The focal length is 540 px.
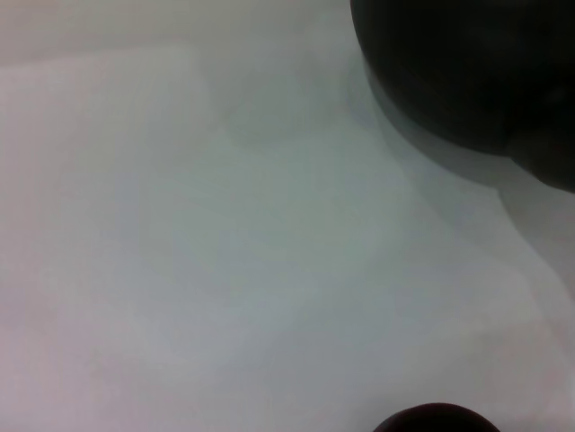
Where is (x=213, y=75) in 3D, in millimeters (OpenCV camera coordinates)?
(-33, -58, 221)

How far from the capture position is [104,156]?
206 millimetres

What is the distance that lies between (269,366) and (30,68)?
14.9 cm

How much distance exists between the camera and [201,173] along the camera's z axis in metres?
0.207

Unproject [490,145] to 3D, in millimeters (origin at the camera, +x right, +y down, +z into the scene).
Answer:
(67, -25, 187)

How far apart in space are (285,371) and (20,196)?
114 mm

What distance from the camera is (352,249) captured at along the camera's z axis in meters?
0.201

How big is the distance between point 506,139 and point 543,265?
55 millimetres

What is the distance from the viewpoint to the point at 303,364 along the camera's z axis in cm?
18.5

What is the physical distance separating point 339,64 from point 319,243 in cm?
7.8

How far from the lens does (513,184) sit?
214 millimetres

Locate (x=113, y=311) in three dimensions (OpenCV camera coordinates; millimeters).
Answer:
(-61, 32, 187)

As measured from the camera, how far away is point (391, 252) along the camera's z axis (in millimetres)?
201

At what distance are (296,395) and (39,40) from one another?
0.171m

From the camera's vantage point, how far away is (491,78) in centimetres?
16.2

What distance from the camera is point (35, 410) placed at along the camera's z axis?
175 millimetres

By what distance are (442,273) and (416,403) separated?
47mm

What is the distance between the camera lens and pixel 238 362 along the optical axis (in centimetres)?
18.4
